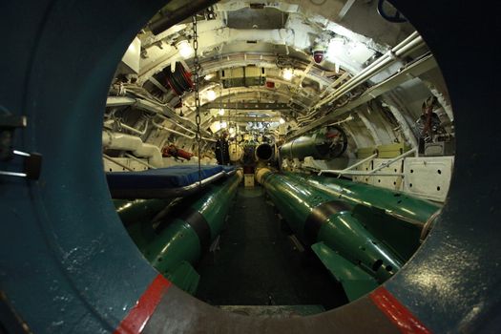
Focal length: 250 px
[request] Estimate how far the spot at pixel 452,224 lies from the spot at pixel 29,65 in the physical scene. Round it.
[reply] Best guess: 2.0 m.
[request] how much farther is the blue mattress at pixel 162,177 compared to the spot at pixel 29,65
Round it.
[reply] 1.0 m farther.
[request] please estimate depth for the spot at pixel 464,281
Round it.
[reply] That's 1.1 m.
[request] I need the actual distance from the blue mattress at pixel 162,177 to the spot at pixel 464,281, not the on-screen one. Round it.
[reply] They're about 1.9 m apart.
